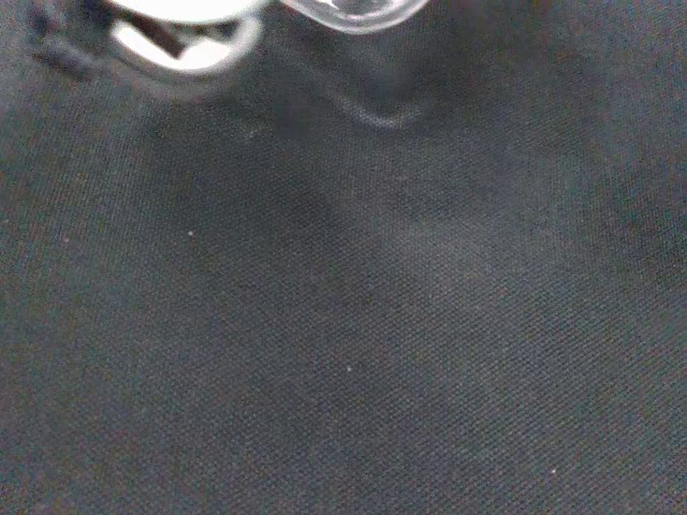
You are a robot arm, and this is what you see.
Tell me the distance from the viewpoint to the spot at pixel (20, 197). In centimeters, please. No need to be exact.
About 13 centimeters from the camera.
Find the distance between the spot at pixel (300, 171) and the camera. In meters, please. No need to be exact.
The camera is 0.13 meters from the spot at pixel (300, 171).
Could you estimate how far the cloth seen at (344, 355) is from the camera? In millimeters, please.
118 millimeters.
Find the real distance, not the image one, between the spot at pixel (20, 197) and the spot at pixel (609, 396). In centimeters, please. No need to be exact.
I get 12 centimeters.
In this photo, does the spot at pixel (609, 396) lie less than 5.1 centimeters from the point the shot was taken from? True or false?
False.
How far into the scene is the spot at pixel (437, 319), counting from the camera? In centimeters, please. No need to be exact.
12 centimeters from the camera.
